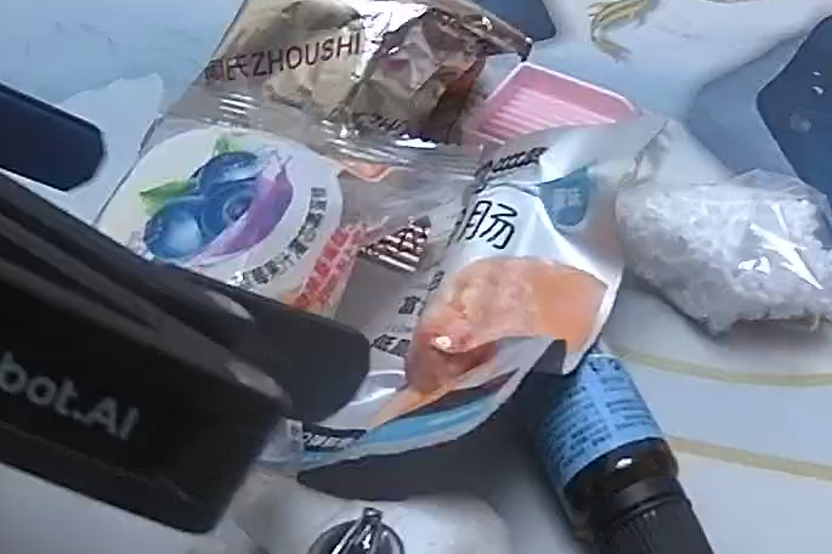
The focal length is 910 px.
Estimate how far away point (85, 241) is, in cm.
10.8
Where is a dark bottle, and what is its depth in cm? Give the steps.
Location: (596, 437)
Edges: (566, 509), (673, 456)
Apparent size = sqrt((673 - 566)^2 + (509 - 456)^2) = 119 px
Actual size ≈ 2.4 cm
Distance = focal length * actual size / apparent size = 910 * 2.4 / 119 = 18.4 cm
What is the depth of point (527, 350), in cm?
18.0
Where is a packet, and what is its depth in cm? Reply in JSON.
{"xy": [516, 289], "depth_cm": 19.3}
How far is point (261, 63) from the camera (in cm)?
22.7
